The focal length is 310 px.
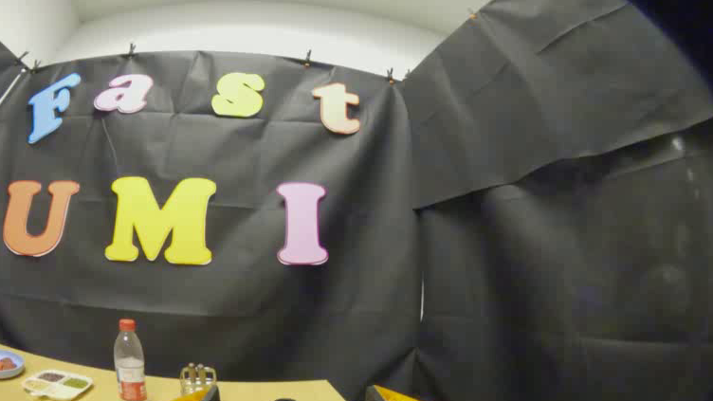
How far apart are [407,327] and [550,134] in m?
0.842

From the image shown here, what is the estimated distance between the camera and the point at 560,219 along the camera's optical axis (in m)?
0.611

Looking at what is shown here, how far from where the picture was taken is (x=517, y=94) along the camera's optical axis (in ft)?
2.493

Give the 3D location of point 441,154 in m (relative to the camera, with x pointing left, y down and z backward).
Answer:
(-0.306, -0.195, -1.064)

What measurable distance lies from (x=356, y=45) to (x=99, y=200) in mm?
1438

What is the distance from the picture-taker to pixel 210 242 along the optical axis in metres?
0.856

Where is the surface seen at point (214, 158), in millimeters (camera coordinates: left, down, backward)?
(466, -178, -947)

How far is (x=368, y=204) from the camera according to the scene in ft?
3.586

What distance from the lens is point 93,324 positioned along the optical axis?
0.585 meters

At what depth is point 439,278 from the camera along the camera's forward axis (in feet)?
3.169

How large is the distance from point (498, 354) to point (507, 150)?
636 millimetres

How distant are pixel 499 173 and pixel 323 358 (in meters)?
0.866

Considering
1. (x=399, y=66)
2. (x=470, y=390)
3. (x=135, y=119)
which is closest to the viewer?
(x=470, y=390)

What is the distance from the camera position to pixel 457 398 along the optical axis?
2.278ft

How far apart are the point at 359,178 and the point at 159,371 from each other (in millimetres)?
1011

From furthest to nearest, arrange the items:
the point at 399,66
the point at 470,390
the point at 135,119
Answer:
1. the point at 399,66
2. the point at 135,119
3. the point at 470,390

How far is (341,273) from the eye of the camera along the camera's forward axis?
3.252ft

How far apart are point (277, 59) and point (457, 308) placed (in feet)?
4.350

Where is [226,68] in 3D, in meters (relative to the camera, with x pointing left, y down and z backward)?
(0.499, -0.660, -1.079)

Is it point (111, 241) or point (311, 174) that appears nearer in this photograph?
point (111, 241)

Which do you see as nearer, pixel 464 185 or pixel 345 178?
pixel 464 185

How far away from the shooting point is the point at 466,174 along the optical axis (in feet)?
3.057

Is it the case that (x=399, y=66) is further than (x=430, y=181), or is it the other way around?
(x=399, y=66)
